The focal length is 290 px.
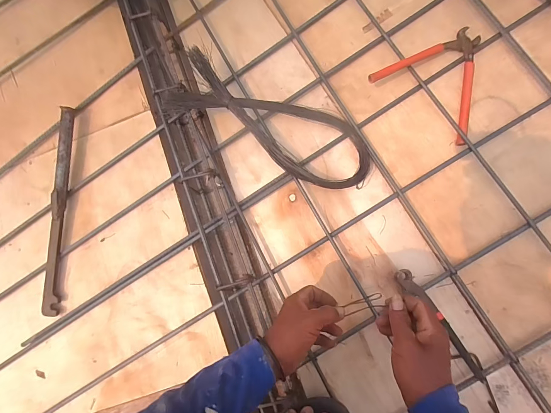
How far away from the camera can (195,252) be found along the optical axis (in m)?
0.588

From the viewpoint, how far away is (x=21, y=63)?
0.667m

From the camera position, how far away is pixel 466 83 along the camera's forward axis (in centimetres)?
55.1

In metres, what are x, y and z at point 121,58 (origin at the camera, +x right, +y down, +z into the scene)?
(-0.336, -0.325, 0.643)

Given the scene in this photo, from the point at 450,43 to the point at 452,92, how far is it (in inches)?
3.65

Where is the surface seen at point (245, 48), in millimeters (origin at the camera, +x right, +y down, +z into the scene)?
(-64, -331, 616)

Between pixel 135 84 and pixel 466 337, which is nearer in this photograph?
pixel 466 337

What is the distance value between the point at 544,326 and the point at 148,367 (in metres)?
0.724

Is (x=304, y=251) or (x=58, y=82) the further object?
(x=58, y=82)

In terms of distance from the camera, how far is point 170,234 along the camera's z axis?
0.594m

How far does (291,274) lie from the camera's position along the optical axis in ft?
1.858

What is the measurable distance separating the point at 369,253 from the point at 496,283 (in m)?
0.225

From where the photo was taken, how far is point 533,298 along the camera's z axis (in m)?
0.516

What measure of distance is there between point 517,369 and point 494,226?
243 millimetres

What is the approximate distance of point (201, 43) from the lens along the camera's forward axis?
1.991 ft

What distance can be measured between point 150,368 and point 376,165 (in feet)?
1.932

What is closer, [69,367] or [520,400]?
[520,400]

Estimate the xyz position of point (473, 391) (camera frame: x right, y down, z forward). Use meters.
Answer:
(0.346, 0.322, 0.512)

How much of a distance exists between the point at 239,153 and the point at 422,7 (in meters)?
0.457

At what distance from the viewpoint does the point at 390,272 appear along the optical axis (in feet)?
1.799

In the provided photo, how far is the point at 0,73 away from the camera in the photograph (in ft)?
2.194
